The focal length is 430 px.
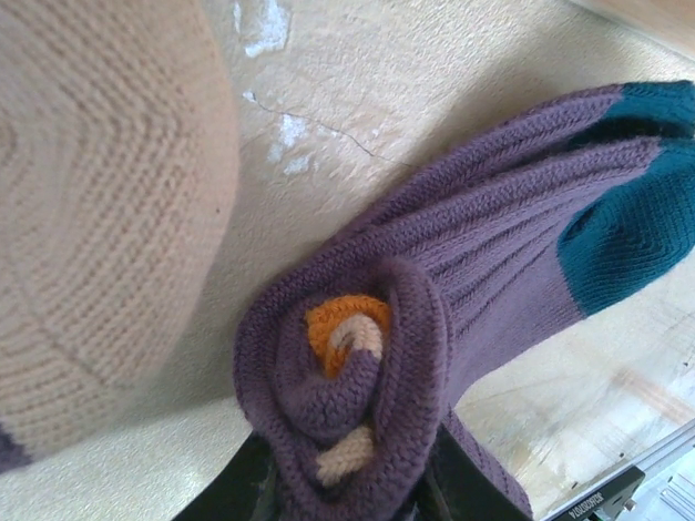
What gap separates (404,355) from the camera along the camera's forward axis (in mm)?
70

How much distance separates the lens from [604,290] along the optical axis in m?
0.134

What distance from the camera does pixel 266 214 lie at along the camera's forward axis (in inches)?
3.20

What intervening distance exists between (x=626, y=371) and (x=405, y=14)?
0.254 meters

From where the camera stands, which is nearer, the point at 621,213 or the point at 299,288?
the point at 299,288

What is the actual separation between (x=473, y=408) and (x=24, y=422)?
151mm

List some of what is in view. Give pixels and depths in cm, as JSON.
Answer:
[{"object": "socks", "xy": [478, 262], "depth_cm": 10.2}, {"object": "tight roll", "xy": [350, 378], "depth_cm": 6.8}]

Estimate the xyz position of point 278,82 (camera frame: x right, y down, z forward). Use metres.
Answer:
(-0.011, -0.030, 0.071)

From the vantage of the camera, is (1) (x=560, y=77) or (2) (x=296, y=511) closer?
(2) (x=296, y=511)

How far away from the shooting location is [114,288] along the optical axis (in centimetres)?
4.3

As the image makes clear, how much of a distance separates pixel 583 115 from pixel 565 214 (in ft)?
0.097

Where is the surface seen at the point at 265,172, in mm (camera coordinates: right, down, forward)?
(-15, -16, 77)

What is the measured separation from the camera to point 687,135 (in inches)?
3.93

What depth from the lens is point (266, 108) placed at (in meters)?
0.072

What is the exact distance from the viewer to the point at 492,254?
10.4 cm

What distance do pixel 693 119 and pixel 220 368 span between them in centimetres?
11.8

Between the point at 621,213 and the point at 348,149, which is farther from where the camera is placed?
the point at 621,213

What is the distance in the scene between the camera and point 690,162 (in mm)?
105
